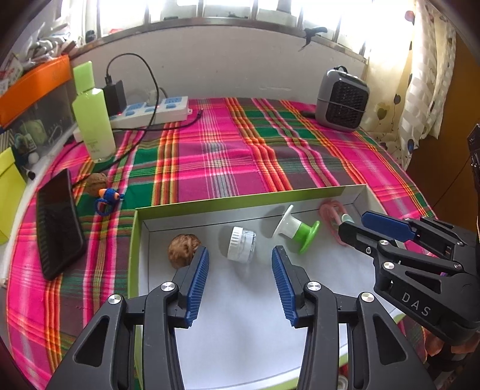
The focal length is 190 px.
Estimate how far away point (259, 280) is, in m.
0.142
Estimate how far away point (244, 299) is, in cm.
13.1
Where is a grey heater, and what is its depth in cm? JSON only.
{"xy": [342, 99], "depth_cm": 28.9}
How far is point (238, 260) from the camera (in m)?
0.138
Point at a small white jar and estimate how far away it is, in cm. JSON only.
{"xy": [242, 240], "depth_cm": 13.5}
